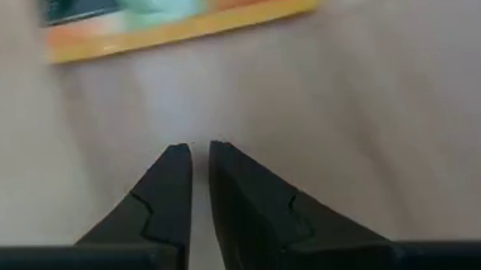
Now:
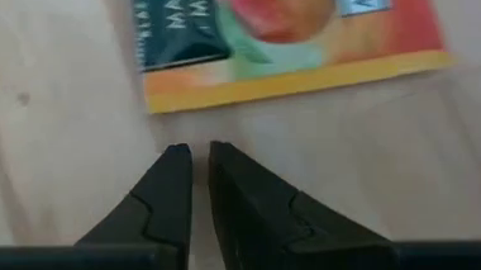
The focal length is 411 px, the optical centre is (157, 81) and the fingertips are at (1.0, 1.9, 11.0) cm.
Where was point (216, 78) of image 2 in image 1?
[110, 29]
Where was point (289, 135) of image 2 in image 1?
[175, 80]
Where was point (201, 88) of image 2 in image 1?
[97, 39]
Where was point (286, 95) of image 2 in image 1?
[173, 42]
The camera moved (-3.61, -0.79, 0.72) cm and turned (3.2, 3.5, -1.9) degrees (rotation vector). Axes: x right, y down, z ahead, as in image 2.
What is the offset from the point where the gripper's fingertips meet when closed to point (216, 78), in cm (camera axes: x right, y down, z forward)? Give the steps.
Same point in image 1: (110, 29)
Lens distortion: small
Corrected for the turn = (110, 29) rotated by (-3.2, -3.5, 1.9) degrees = (86, 50)
Disparity in x = 86 - 216 = -130 px
Pixels from centre = 86 - 157 = -71 px
Depth = (focal length * move right - pixels from centre * move ahead) / disparity = (411 * (-3.61) - (-71) * 0.72) / (-130) = (-1483.71 - (-51.12)) / (-130) = -1432.59 / (-130) = 11.0 cm
Right of the camera = (x - centre x) * depth / focal length = (216 - 157) * 11.0 / 411 = 1.6 cm
Down from the camera = (y - centre y) * depth / focal length = (78 - 81) * 11.0 / 411 = -0.1 cm
Offset = (right, down, depth) - fingertips = (1.6, -0.1, 11.0) - (1.0, 1.9, 11.0) = (0.6, -2.0, 0.0) cm
Between the fingers? no
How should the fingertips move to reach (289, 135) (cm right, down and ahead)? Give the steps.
Same point in image 1: (175, 80)
Lens distortion: small
Corrected for the turn = (175, 80) rotated by (-3.2, -3.5, 1.9) degrees = (150, 103)
Disparity in x = 150 - 289 = -139 px
Pixels from centre = 150 - 157 = -7 px
Depth = (focal length * move right - pixels from centre * move ahead) / disparity = (411 * (-3.61) - (-7) * 0.72) / (-139) = (-1483.71 - (-5.04)) / (-139) = -1478.67 / (-139) = 10.6 cm
Right of the camera = (x - centre x) * depth / focal length = (289 - 157) * 10.6 / 411 = 3.4 cm
Down from the camera = (y - centre y) * depth / focal length = (135 - 81) * 10.6 / 411 = 1.4 cm
Offset = (right, down, depth) - fingertips = (3.4, 1.4, 10.6) - (1.0, 1.9, 11.0) = (2.4, -0.5, -0.4) cm
Between the fingers? maybe
